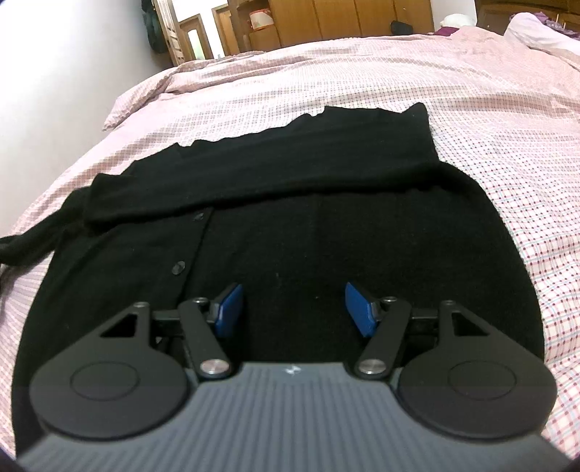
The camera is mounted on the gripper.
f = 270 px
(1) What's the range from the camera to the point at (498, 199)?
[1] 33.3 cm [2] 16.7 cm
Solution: [2]
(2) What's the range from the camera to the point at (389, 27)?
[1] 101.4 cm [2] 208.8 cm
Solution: [2]
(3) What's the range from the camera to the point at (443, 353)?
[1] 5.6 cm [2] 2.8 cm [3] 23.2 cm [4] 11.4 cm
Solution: [1]
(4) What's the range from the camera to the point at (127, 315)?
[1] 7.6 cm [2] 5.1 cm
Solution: [1]
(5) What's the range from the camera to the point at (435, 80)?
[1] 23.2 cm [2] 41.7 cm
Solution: [2]
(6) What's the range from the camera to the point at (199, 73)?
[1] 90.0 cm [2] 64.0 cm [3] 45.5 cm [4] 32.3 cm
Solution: [1]
